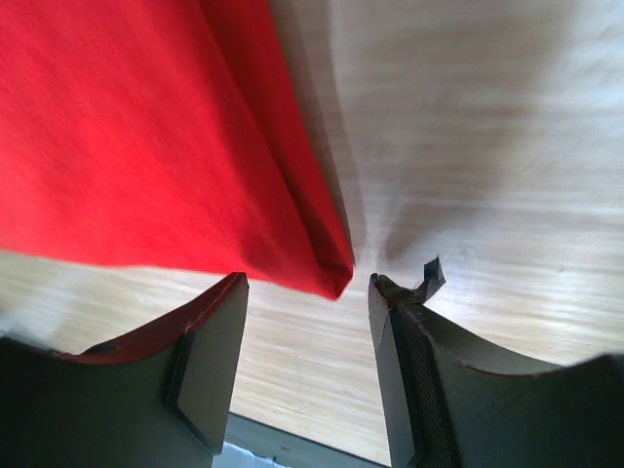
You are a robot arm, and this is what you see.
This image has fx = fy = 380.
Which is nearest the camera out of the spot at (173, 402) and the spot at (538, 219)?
spot at (173, 402)
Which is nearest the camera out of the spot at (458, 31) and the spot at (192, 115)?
spot at (458, 31)
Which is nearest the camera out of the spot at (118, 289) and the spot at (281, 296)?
spot at (281, 296)
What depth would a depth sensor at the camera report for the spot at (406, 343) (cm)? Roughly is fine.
9
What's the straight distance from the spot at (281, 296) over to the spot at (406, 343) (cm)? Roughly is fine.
11
